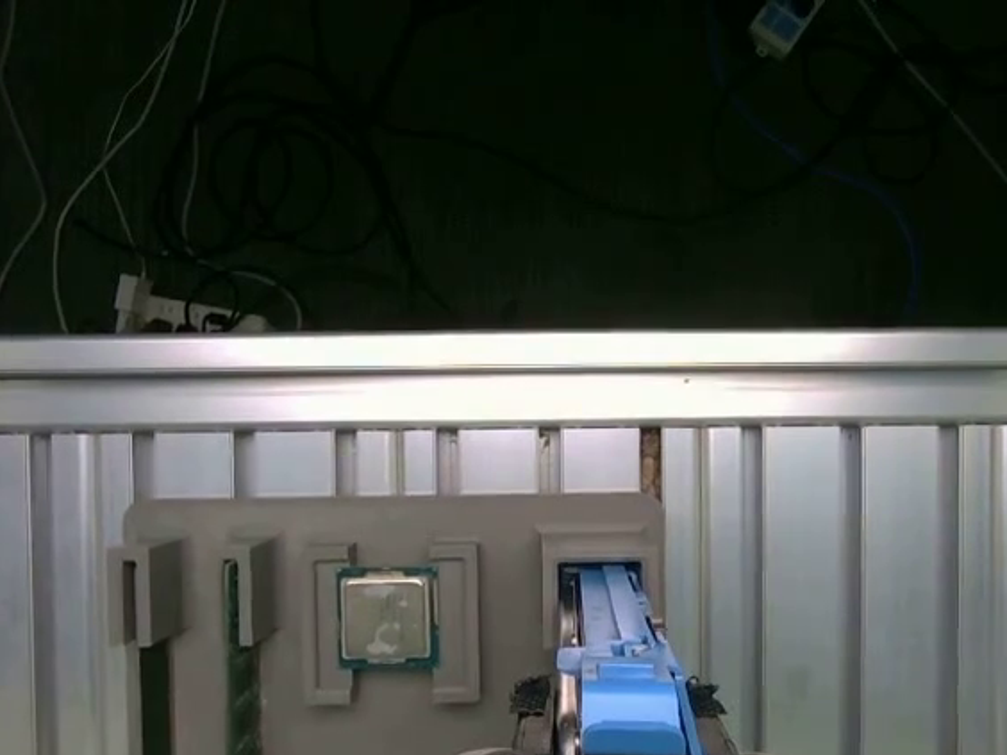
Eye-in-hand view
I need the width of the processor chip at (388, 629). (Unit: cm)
3.4 centimetres.
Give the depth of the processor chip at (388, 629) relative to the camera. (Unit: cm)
25.6 centimetres.
